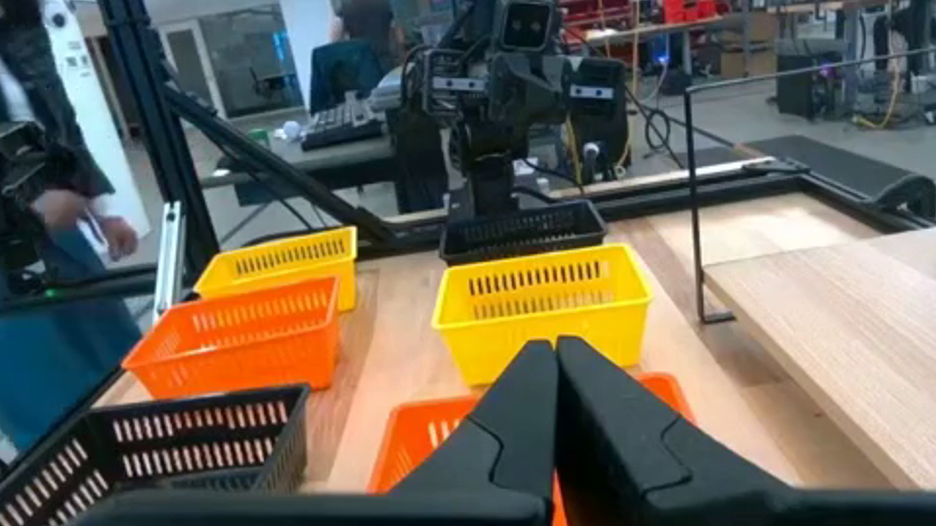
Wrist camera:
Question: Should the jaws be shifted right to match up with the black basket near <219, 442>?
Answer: no

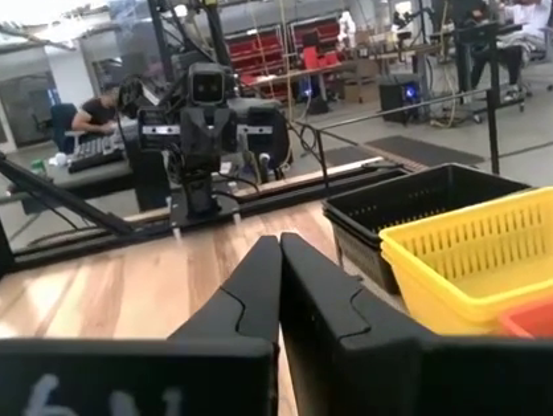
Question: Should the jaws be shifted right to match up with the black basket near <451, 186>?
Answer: yes

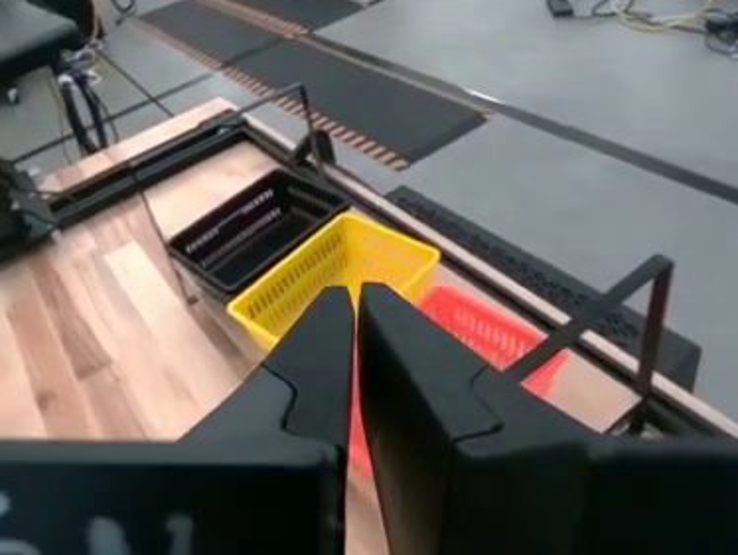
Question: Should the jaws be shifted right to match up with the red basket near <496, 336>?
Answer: yes

